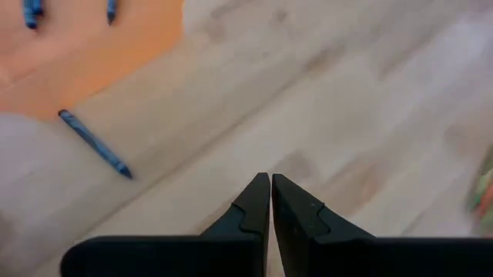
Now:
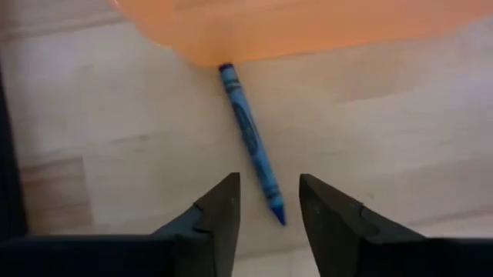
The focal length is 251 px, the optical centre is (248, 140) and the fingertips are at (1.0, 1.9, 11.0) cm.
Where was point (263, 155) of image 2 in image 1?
[101, 146]
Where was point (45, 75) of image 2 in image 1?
out of view
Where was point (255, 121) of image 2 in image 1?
[92, 132]
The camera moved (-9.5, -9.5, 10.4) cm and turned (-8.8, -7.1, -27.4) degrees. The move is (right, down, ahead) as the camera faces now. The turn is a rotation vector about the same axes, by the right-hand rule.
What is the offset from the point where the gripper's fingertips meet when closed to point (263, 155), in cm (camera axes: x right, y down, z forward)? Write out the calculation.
In image 1: (101, 146)
Lens distortion: small
With the camera's turn undone = (101, 146) rotated by (8.8, 7.1, 27.4) degrees = (158, 50)
Parallax in x = 158 − 263 = -105 px
Pixels from centre = 158 − 248 = -90 px
Depth = (focal length × move right − pixels from centre × move ahead) / parallax = (251 × (-9.5) − (-90) × 10.4) / (-105) = (-2384.5 − (-936)) / (-105) = -1448.5 / (-105) = 13.8 cm
Right of the camera = (x − centre x) × depth / focal length = (263 − 248) × 13.8 / 251 = 0.8 cm
Down from the camera = (y − centre y) × depth / focal length = (155 − 140) × 13.8 / 251 = 0.8 cm
Offset = (right, down, depth) − fingertips = (0.8, 0.8, 13.8) − (1.0, 1.9, 11.0) = (-0.2, -1.1, 2.8) cm
Between the fingers? no
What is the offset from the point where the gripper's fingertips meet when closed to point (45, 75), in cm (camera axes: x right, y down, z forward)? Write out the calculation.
In image 1: out of view, so can't triangulate
Depth ≈ 13.4 cm
Right of the camera ≈ -11.1 cm
Down from the camera ≈ -3.6 cm
Offset = (right, down, depth) − fingertips = (-11.1, -3.6, 13.4) − (1.0, 1.9, 11.0) = (-12.1, -5.5, 2.4) cm
Between the fingers? no
